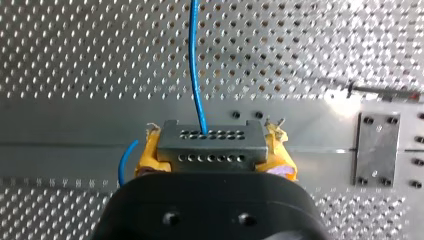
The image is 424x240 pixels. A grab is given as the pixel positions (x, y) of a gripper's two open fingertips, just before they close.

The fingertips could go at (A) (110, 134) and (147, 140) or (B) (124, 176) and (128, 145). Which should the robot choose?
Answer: B

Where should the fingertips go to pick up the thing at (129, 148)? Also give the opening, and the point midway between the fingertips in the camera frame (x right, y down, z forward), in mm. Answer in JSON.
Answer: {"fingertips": [[108, 151], [145, 158]], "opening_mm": 50, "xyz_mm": [-110, 41, 391]}

